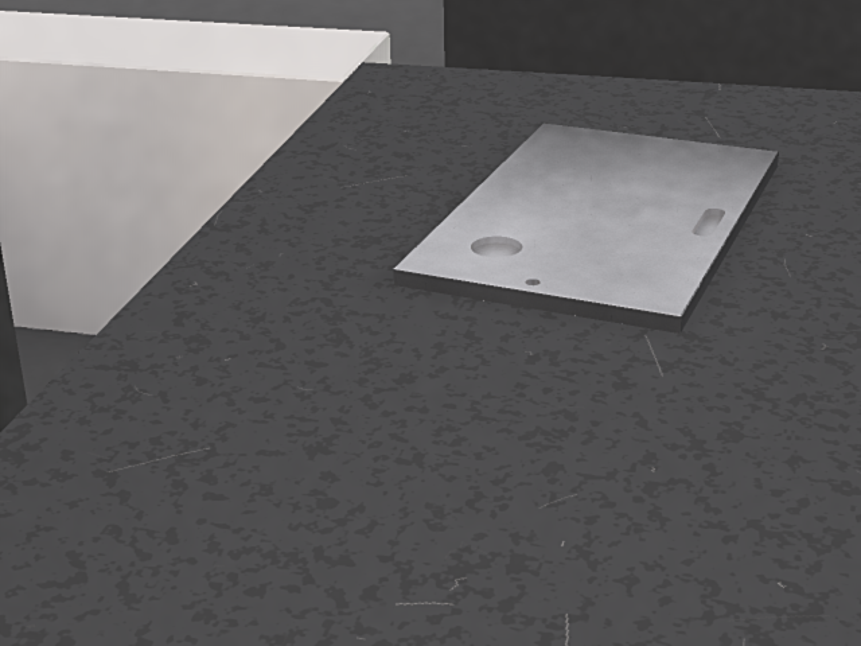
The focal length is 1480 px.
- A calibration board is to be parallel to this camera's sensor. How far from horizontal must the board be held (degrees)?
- 63°
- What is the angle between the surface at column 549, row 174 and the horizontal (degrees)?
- 0°
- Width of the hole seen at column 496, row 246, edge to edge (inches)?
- 1.0 in
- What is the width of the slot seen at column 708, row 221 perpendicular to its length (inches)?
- 0.4 in
